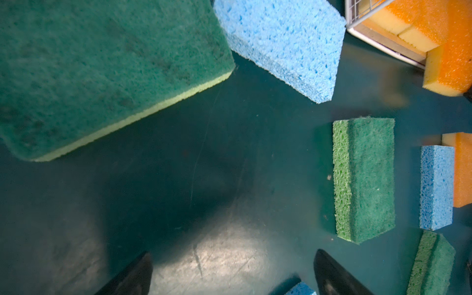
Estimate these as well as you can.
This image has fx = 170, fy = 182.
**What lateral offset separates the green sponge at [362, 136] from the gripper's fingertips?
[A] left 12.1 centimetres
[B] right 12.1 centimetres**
[B] right 12.1 centimetres

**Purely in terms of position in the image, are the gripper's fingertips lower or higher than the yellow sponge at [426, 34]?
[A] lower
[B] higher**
[A] lower

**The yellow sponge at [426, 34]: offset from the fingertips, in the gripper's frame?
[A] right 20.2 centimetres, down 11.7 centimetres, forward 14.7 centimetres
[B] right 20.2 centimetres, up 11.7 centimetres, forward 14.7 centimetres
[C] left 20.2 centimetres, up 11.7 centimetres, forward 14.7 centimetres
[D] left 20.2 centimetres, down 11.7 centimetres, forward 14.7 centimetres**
[B] right 20.2 centimetres, up 11.7 centimetres, forward 14.7 centimetres

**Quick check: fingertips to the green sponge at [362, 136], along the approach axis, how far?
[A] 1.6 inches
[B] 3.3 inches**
[B] 3.3 inches

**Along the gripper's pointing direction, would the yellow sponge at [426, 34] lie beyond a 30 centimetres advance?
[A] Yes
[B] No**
[B] No

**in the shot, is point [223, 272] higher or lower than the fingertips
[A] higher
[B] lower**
[B] lower

